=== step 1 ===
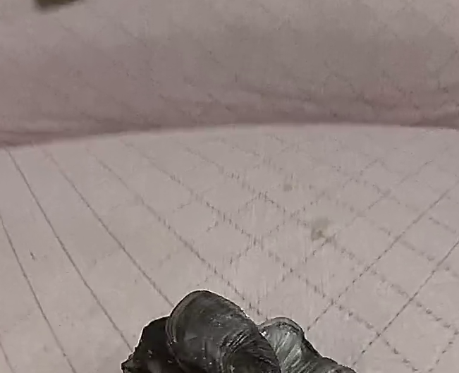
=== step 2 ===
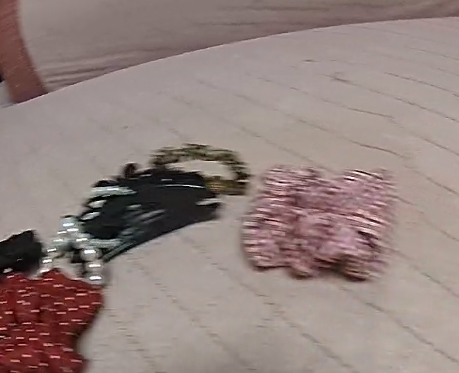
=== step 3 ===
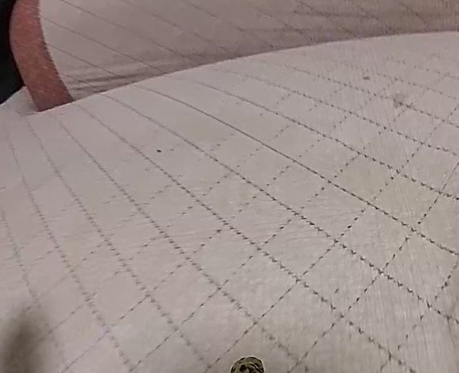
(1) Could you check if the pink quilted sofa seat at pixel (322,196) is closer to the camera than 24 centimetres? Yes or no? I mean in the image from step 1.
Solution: no
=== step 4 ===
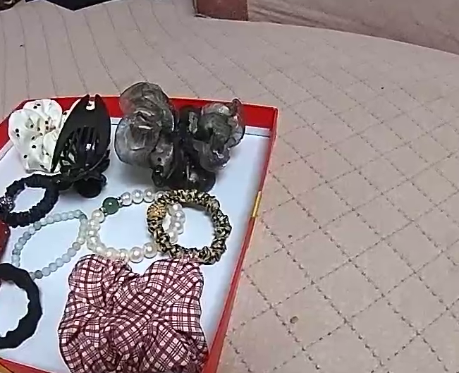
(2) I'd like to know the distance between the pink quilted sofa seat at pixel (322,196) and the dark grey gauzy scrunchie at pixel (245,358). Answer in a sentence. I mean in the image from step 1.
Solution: The segment joining the pink quilted sofa seat at pixel (322,196) and the dark grey gauzy scrunchie at pixel (245,358) has a length of 21.8 centimetres.
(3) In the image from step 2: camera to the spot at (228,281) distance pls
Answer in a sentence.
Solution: The z-distance from the camera to the spot at (228,281) is 24.2 centimetres.
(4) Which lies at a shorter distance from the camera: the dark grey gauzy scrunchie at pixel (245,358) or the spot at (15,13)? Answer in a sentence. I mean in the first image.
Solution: For the dark grey gauzy scrunchie at pixel (245,358) versus the spot at (15,13), closer to the camera is the dark grey gauzy scrunchie at pixel (245,358).
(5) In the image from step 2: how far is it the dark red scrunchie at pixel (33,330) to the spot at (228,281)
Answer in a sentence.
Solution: The distance separating the dark red scrunchie at pixel (33,330) and the spot at (228,281) is roughly 11.9 centimetres.
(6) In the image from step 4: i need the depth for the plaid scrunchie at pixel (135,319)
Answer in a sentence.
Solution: Seen from the camera, the plaid scrunchie at pixel (135,319) lies at a depth of 21.5 centimetres.
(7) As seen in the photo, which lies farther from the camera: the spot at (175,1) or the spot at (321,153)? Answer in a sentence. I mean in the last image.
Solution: Of the spot at (175,1) and the spot at (321,153), the camera is farther from the spot at (175,1).
